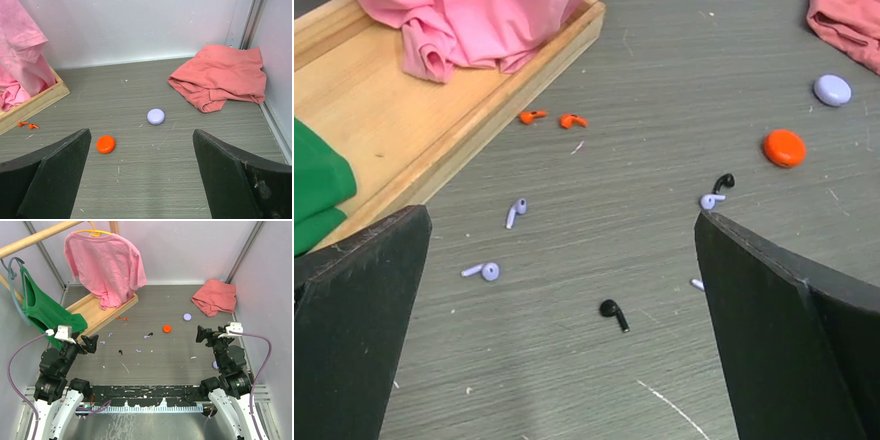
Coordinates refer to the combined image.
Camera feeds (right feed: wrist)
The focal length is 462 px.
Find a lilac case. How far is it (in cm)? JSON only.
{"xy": [831, 90], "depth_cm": 62.2}
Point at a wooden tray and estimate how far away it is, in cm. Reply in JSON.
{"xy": [368, 105], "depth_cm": 49.7}
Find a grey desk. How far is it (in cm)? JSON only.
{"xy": [661, 34], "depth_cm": 65.9}
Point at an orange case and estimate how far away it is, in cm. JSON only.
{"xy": [784, 148], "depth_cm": 54.6}
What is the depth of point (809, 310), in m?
0.080
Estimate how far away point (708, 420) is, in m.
0.381
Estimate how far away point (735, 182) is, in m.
0.528
